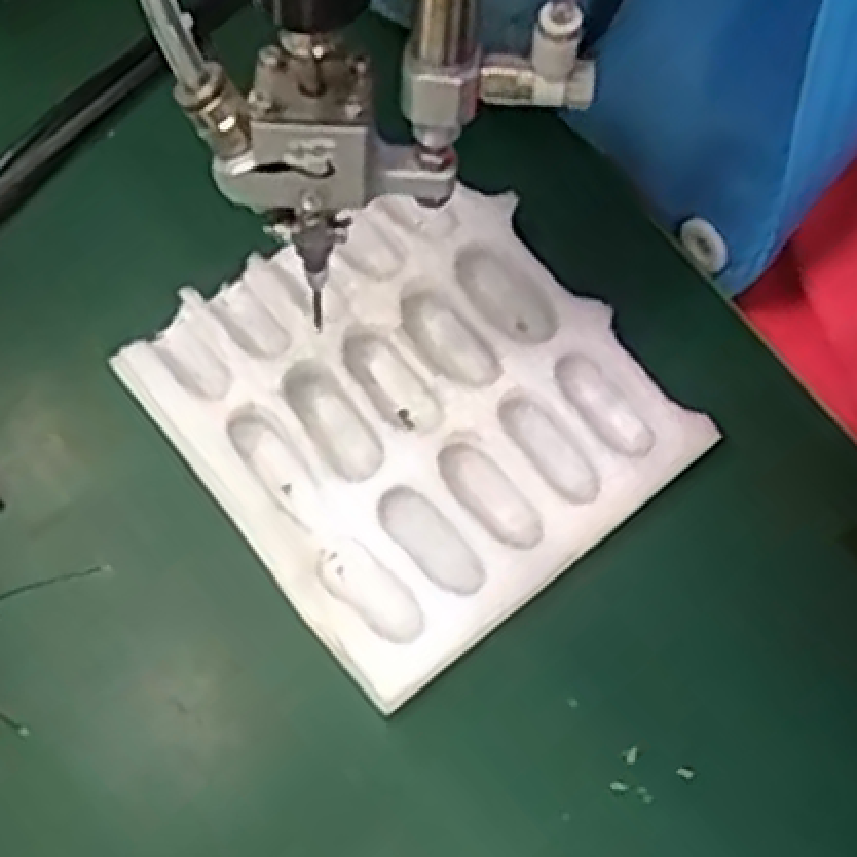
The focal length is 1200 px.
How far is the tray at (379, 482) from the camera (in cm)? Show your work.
Edge pixels: (255, 254), (537, 594)
Physical size ≈ 13.2 cm
Size in the image = √((537 - 255)² + (594 - 254)²) = 442 px
Distance = focal length × physical size / size in the image = 1200 × 13.2 / 442 = 35.8 cm
